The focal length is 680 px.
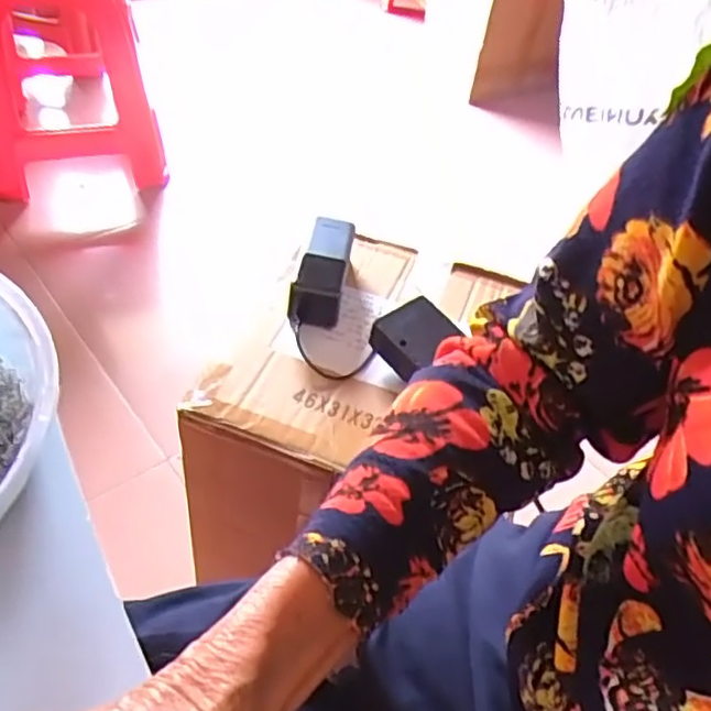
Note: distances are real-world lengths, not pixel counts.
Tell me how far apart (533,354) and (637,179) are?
0.087 m

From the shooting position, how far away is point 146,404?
2.016 m

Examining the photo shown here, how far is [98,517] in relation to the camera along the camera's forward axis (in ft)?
3.565

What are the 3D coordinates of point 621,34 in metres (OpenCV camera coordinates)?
(0.450, -0.543, 1.145)

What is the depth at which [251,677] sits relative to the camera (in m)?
0.203

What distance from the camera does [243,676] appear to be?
202mm

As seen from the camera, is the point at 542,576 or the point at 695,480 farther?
the point at 542,576

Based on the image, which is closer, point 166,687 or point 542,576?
point 166,687

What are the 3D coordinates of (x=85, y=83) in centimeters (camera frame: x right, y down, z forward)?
(-72.2, -72.8, 180.8)

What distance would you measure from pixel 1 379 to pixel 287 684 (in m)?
0.181

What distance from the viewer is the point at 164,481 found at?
3.621 ft

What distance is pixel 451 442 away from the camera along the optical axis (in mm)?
294

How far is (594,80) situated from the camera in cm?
119.0

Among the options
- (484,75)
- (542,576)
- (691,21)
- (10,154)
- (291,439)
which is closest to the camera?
(542,576)

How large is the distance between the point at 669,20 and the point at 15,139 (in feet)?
4.158

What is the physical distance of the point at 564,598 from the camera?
34.5cm

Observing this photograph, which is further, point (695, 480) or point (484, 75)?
point (484, 75)

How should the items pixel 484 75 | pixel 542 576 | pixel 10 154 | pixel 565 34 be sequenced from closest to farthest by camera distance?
1. pixel 542 576
2. pixel 565 34
3. pixel 10 154
4. pixel 484 75

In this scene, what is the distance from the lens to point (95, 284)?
1508mm

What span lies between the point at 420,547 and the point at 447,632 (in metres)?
0.151

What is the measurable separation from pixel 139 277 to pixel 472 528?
1.448m

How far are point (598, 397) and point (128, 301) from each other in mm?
1493

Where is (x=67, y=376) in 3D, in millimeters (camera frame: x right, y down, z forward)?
(-551, 41, 1296)
